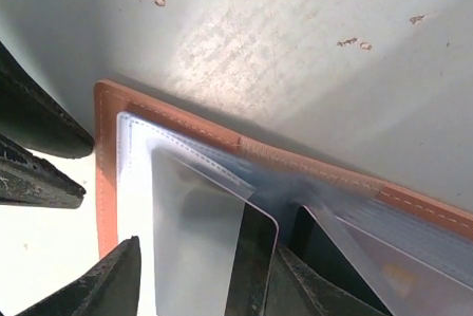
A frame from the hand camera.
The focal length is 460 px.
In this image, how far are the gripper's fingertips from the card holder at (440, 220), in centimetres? ~7.1 centimetres.
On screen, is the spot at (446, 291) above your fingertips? No.
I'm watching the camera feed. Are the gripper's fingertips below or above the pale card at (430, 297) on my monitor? Above.
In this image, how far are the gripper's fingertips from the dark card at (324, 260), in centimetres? ~3.9 centimetres.
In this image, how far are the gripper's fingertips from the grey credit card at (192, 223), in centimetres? ~1.4 centimetres.
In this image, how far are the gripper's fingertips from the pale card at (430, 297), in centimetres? ~7.2 centimetres.
